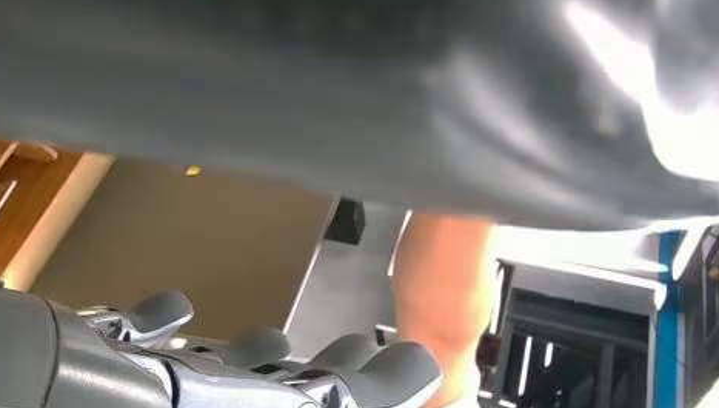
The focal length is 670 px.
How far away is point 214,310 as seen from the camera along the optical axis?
42.1 cm

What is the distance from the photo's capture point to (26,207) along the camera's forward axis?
0.319m

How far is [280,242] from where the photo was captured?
43.8 centimetres

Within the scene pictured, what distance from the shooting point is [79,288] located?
1.560ft

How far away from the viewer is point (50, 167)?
13.18 inches

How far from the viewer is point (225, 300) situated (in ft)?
1.388

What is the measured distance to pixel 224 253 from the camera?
451mm
